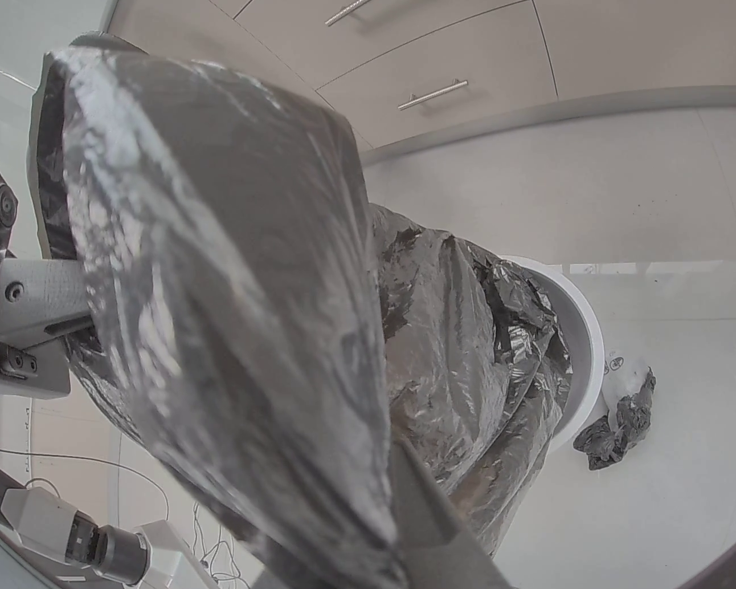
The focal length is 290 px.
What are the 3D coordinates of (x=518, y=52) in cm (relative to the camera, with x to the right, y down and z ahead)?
(25.3, -40.4, 36.8)

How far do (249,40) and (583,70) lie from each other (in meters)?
0.61

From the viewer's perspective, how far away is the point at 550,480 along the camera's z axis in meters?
0.41

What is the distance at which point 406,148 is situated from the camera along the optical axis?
77.7cm

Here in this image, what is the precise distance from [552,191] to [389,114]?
390 millimetres

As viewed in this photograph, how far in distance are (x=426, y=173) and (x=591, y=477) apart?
2.472ft

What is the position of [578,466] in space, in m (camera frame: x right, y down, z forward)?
(0.345, 0.288, 0.385)

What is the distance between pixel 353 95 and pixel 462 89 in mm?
227

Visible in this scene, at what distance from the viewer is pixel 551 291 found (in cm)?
28.9

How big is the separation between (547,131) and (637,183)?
238 millimetres

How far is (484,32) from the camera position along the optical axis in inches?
13.83

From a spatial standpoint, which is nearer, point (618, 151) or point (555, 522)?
point (555, 522)

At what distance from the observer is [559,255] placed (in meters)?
0.49

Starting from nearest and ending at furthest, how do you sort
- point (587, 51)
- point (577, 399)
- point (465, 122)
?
point (577, 399), point (587, 51), point (465, 122)

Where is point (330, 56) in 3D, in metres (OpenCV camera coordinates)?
(-0.072, -0.443, 0.453)

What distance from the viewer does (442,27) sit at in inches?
14.11

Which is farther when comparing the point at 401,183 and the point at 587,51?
the point at 401,183

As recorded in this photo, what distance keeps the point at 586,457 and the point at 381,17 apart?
0.79m

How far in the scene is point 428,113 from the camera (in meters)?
0.56

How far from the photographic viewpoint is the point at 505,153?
60.8 cm

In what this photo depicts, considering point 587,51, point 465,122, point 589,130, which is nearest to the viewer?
point 587,51

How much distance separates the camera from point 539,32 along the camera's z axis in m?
0.32

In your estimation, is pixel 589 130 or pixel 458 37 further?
pixel 589 130
